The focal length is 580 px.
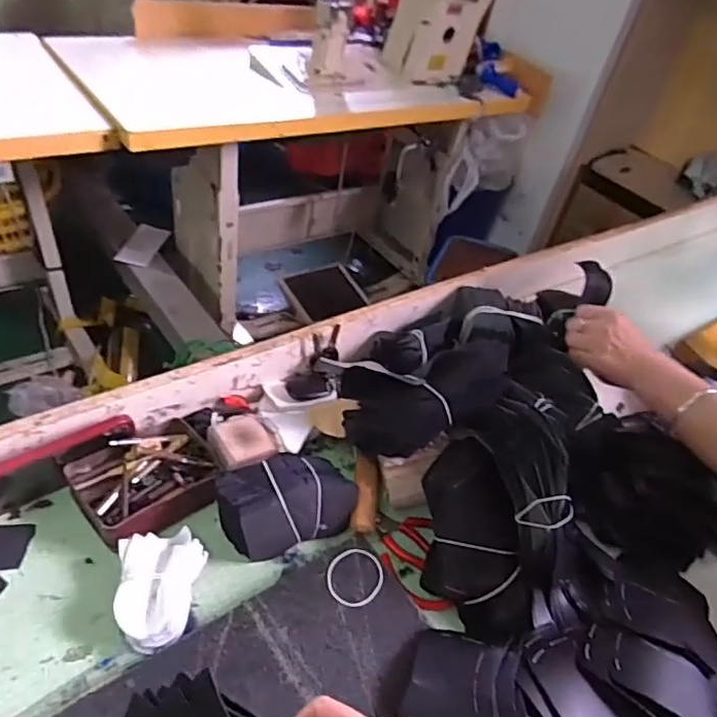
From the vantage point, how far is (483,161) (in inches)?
81.79

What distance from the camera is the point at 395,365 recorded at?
2.506ft

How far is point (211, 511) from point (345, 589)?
0.166 m

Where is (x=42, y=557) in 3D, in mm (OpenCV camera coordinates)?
(-296, 189, 534)

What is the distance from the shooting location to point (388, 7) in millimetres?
2039

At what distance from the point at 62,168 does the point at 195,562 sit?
6.448 ft

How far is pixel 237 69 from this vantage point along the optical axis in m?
1.652

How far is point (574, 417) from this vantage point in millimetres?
653

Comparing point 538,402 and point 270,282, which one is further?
point 270,282

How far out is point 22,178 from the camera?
157.5cm

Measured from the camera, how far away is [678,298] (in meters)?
1.211

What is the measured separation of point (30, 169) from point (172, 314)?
503 mm

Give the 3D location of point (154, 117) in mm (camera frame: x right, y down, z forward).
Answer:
(-532, -620, 1593)

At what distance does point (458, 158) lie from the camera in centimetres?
208.8

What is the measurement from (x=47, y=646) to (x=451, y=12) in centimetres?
185.9

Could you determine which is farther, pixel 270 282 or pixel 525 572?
pixel 270 282

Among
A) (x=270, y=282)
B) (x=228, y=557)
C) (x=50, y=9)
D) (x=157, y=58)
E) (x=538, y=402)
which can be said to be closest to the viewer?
(x=228, y=557)

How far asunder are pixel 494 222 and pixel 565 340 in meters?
1.837

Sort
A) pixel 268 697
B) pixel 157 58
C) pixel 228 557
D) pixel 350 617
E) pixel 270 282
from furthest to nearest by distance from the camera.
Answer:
pixel 270 282
pixel 157 58
pixel 228 557
pixel 350 617
pixel 268 697

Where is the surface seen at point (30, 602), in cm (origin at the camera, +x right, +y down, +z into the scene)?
(-29.2, 21.9, 50.4)

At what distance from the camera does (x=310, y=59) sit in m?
1.664

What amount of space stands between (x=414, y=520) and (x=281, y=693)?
0.739 feet

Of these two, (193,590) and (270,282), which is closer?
(193,590)
